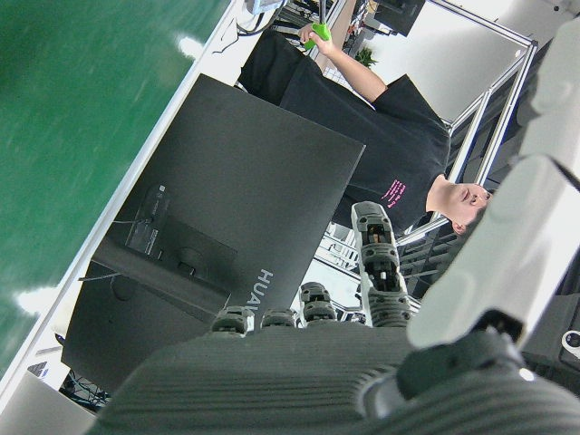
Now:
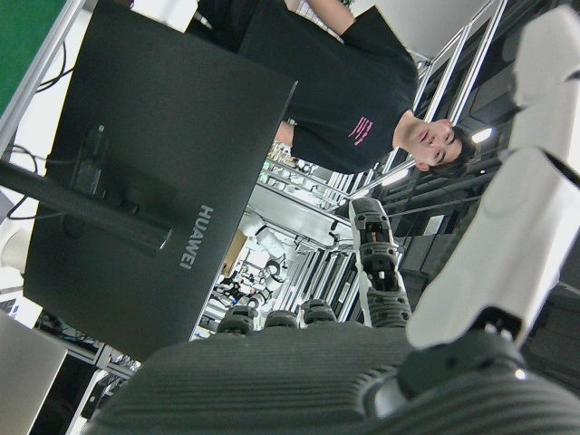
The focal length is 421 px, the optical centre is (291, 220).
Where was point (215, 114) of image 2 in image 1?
[281, 176]
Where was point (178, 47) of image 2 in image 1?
[247, 110]
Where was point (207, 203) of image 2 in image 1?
[268, 267]
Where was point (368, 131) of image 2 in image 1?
[401, 194]
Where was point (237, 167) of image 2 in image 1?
[302, 229]
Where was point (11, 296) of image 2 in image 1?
[42, 359]
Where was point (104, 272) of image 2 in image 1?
[152, 337]
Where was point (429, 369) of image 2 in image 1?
on the gripper
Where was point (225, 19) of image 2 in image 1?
[262, 86]
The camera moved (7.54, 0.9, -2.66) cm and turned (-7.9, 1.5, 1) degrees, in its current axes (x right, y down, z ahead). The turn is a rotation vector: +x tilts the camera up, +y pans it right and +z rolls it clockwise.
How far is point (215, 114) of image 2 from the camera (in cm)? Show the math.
Match in image 1: (281, 176)
Lens distortion: small
Without the rotation = (281, 176) rotated by (7.9, -1.5, -1) degrees = (268, 116)
Parallax in x = 268 − 215 = 53 px
Pixels from centre = 268 − 291 = -23 px
Depth = (focal length × move right − pixels from centre × move ahead) ÷ parallax = (421 × 7.54 − (-23) × (-2.66)) ÷ 53 = (3174.34 − 61.18) ÷ 53 = 3113.16 ÷ 53 = 58.7 cm
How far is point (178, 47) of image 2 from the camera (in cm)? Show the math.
Match in image 1: (247, 110)
Lens distortion: small
Without the rotation = (247, 110) rotated by (7.9, -1.5, -1) degrees = (231, 46)
Parallax in x = 231 − 178 = 53 px
Pixels from centre = 231 − 291 = -60 px
Depth = (focal length × move right − pixels from centre × move ahead) ÷ parallax = (421 × 7.54 − (-60) × (-2.66)) ÷ 53 = (3174.34 − 159.6) ÷ 53 = 3014.74 ÷ 53 = 56.9 cm
